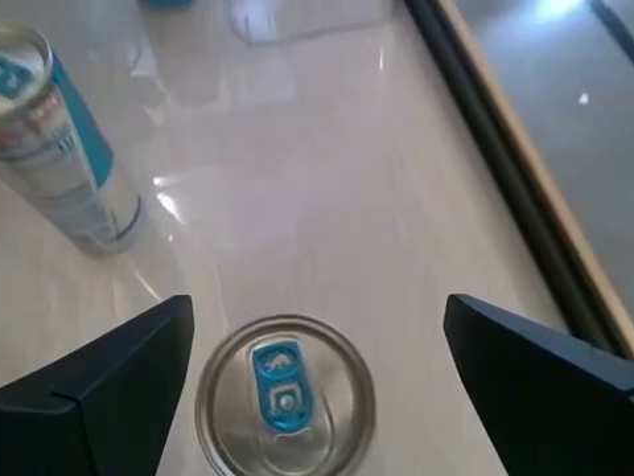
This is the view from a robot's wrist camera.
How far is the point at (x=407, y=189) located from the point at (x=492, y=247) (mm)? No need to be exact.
Approximately 69 mm.
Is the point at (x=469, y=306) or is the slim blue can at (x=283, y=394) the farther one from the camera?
The slim blue can at (x=283, y=394), it's more distant.
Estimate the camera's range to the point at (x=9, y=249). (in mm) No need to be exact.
Its depth is about 267 mm.
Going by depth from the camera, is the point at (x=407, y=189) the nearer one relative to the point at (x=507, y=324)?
no
